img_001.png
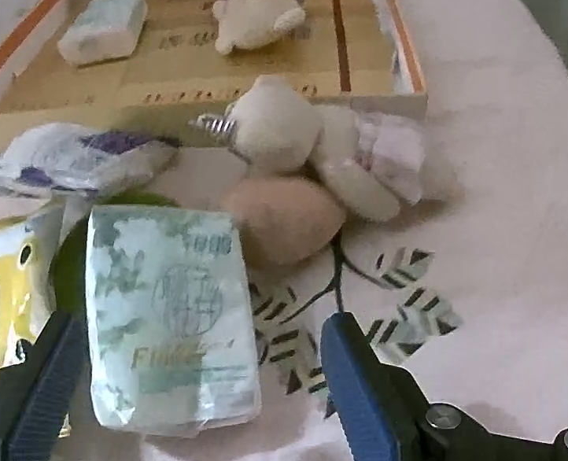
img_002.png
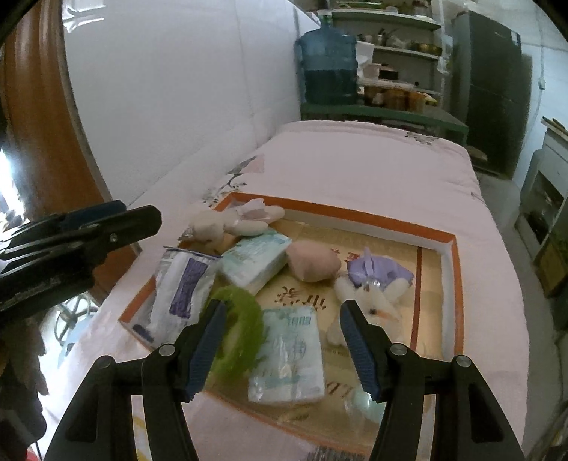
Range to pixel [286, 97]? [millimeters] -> 798
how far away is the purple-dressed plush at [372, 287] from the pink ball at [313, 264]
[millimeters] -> 60
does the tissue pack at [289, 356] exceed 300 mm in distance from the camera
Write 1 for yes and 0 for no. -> 0
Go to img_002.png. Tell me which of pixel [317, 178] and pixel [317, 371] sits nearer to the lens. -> pixel [317, 371]
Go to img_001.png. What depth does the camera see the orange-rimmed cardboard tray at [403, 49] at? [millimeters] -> 269
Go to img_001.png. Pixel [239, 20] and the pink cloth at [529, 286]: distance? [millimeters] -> 226
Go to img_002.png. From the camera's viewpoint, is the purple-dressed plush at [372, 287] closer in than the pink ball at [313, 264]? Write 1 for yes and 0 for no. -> 1
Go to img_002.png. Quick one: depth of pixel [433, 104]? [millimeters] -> 1066
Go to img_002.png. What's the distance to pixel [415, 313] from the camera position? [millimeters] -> 180
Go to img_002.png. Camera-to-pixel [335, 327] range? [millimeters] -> 163
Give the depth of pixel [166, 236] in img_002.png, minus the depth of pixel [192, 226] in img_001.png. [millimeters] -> 146
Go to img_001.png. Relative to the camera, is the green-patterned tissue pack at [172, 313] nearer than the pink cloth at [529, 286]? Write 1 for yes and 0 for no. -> 1
